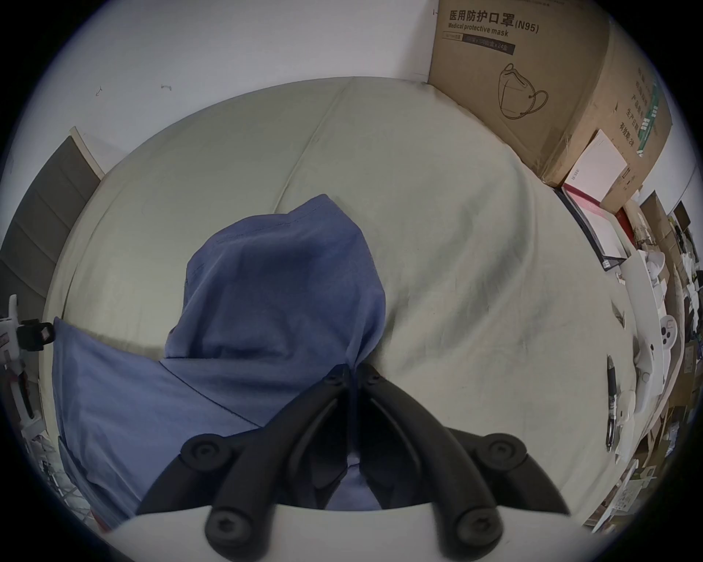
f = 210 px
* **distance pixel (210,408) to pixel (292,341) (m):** 0.075
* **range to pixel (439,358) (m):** 0.118
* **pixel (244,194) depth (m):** 0.183
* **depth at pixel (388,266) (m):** 0.146
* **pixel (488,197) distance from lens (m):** 0.184
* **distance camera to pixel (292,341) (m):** 0.121
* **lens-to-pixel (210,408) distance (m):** 0.098
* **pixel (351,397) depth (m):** 0.082
